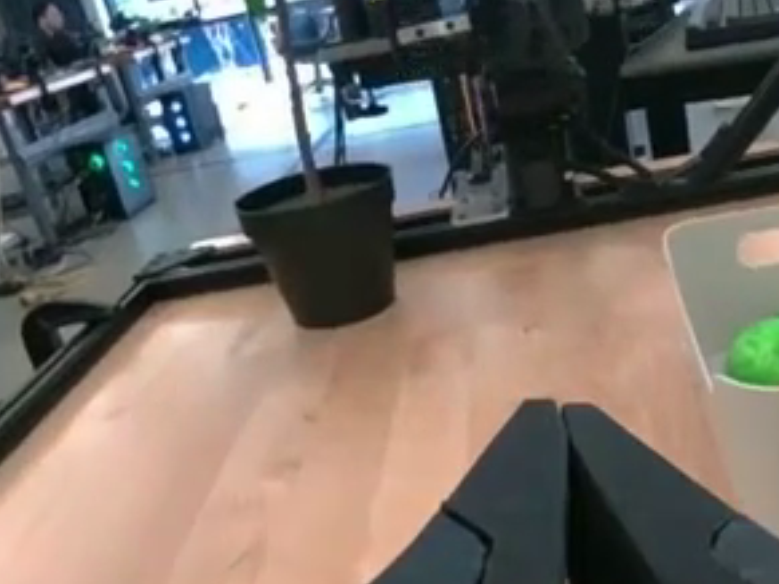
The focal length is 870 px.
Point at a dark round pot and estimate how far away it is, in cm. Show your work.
Pixel: (325, 239)
Opposite edges: (265, 262), (393, 232)
Size in pixels = sqrt((393 - 265)**2 + (262 - 232)**2) = 131 px
Real size ~ 9.5 cm
Distance from the camera = focal length * real size / size in pixels = 870 * 9.5 / 131 = 63.1 cm
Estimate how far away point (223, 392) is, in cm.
57.6
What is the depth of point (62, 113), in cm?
471.6
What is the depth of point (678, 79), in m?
1.067
